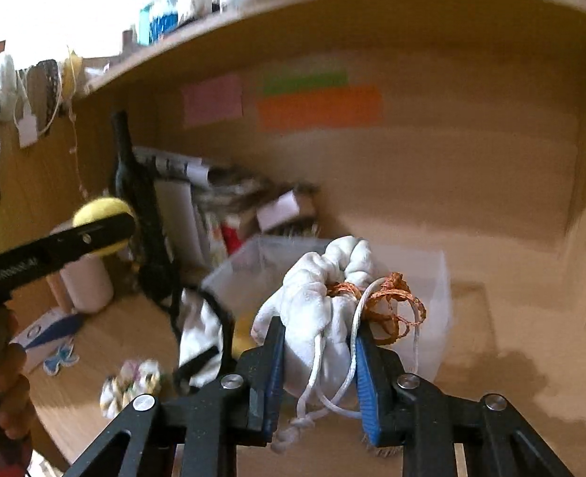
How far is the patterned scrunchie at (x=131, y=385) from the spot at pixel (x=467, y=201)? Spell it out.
Four hundred seventy-nine millimetres.
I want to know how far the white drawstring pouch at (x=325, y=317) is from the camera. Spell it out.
One hundred three millimetres.
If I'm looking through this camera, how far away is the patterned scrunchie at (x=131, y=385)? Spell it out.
Two hundred thirty-nine millimetres.
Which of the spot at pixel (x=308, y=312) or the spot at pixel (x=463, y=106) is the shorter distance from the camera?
The spot at pixel (x=308, y=312).
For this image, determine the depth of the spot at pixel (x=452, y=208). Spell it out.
Three hundred seventy-six millimetres.
